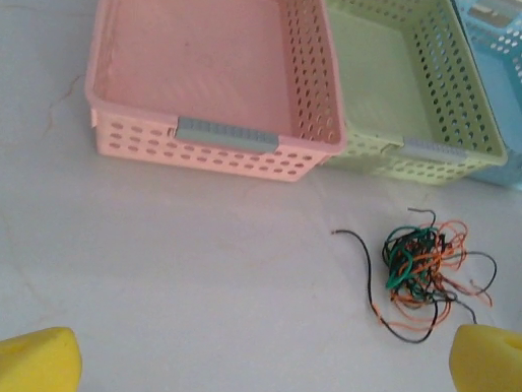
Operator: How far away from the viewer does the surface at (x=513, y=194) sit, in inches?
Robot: 21.4 inches or so.
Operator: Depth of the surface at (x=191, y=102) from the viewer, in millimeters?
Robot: 398 millimeters or so.
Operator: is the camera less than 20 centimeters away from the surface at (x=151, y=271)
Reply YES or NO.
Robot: NO
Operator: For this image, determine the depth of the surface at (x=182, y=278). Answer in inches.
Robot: I'd say 12.7 inches.
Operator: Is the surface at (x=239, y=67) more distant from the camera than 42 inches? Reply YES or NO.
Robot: NO
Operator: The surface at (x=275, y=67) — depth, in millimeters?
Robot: It's about 464 millimeters away.
